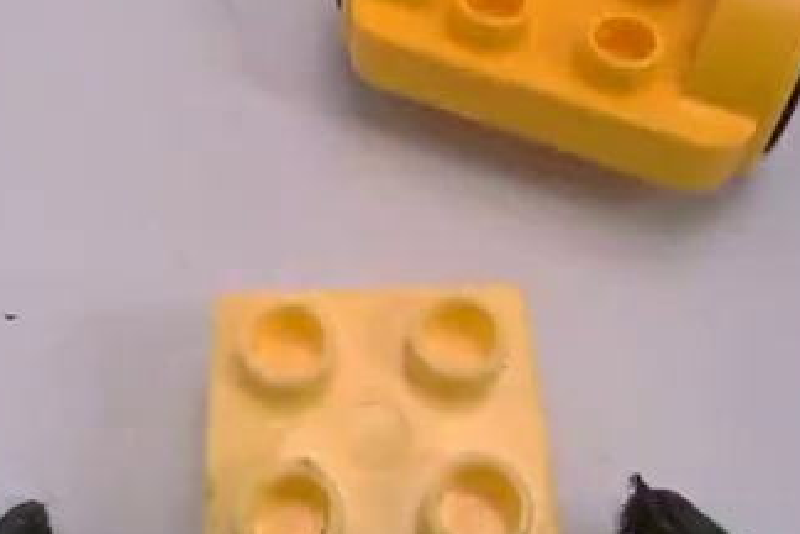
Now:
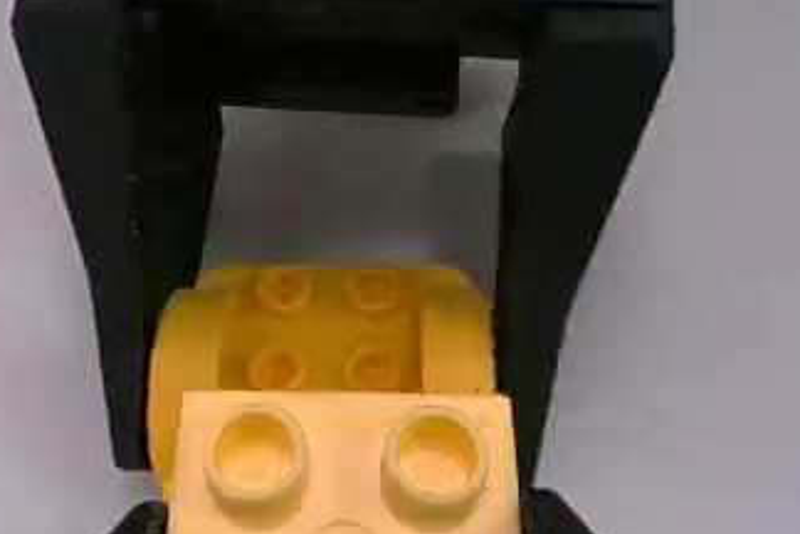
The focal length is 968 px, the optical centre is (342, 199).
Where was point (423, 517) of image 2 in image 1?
moved
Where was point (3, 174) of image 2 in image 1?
out of view
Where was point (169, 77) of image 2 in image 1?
out of view
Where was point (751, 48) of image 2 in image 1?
out of view
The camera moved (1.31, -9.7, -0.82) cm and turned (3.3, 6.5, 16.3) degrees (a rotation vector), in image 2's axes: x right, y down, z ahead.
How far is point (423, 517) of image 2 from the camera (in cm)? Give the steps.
In image 1: it moved, so can't triangulate
Depth: about 8.8 cm
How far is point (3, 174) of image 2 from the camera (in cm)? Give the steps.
In image 1: out of view, so can't triangulate
Depth: about 22.4 cm
